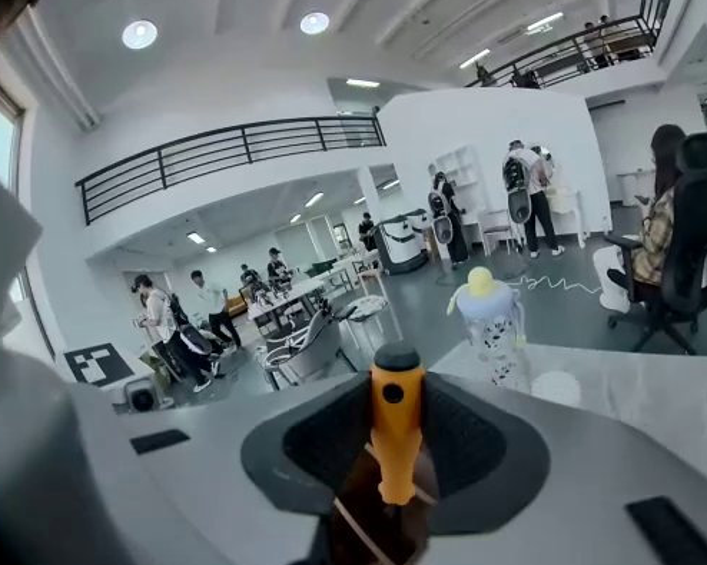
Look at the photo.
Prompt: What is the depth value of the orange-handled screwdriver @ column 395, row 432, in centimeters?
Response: 10.1 cm

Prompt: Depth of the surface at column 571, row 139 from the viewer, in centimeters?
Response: 161.2 cm

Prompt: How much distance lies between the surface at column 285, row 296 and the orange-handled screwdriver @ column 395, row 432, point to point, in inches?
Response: 73.0 in

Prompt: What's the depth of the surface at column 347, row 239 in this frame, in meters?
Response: 5.316 m

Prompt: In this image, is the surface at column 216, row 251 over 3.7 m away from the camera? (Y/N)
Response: Y

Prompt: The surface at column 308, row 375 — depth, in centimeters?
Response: 105.5 cm

